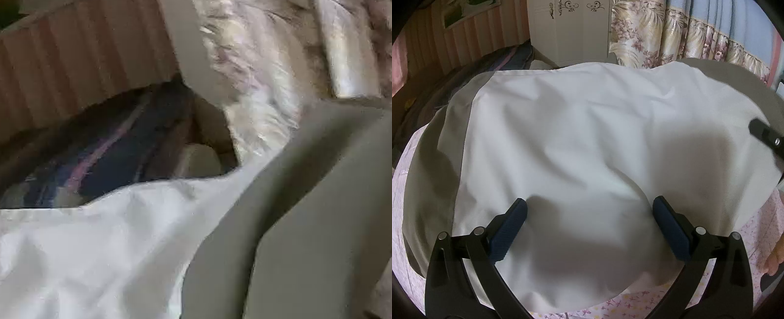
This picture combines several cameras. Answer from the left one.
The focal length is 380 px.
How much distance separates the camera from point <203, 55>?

2.49 m

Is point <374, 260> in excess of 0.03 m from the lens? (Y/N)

Y

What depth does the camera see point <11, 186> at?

1.65 m

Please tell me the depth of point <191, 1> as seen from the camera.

2.37 m

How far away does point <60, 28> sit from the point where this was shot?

3.06 m

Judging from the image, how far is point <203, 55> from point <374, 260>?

2.53 m

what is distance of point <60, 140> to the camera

2.23 m

